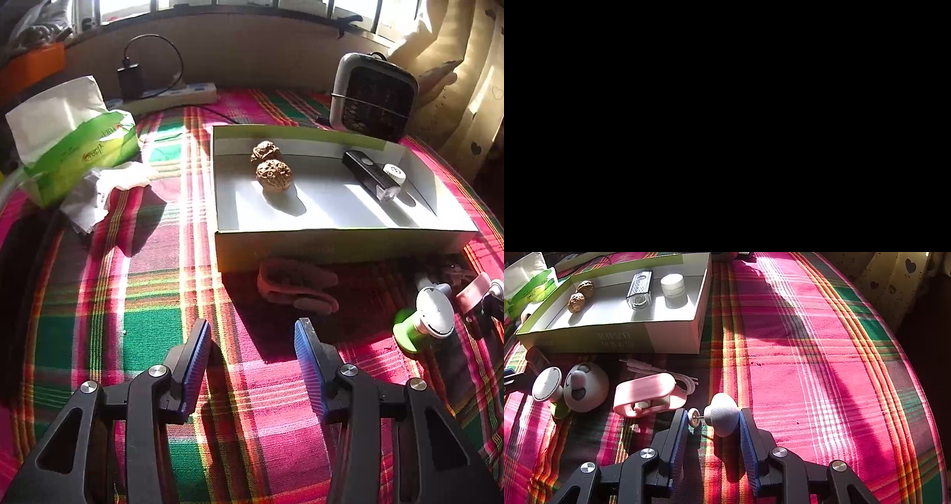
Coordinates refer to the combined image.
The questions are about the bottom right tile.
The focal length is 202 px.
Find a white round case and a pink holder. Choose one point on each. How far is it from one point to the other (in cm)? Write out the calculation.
White round case: at (586, 386), depth ≈ 13.2 cm
Pink holder: at (646, 394), depth ≈ 11.8 cm
Offset across the image ≈ 5.6 cm
Depth offset = 13.2 - 11.8 = 1.4 cm
Distance = √(offset across the image² + depth offset²) = √(5.6² + 1.4²) = 5.8 cm
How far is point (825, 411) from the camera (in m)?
0.12
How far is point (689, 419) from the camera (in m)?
0.12
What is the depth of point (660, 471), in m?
0.07
